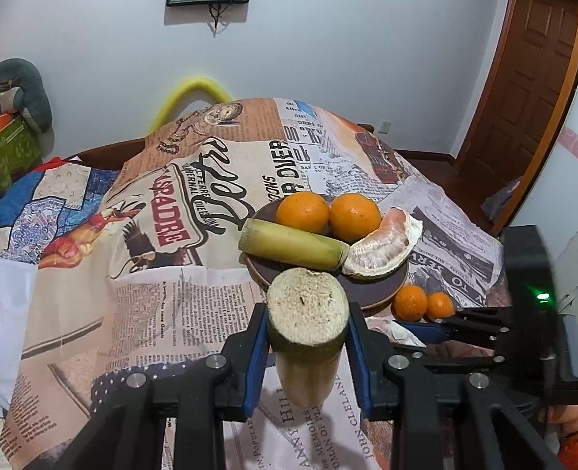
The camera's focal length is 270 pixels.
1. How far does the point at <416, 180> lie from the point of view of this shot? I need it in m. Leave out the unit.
0.533
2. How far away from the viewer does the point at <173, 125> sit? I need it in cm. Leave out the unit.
66.5
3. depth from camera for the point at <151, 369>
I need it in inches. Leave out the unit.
7.1
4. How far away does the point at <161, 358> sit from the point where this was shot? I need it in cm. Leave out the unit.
19.1
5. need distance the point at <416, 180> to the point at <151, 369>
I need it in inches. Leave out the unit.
22.4
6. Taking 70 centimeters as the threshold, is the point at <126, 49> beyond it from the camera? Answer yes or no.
yes
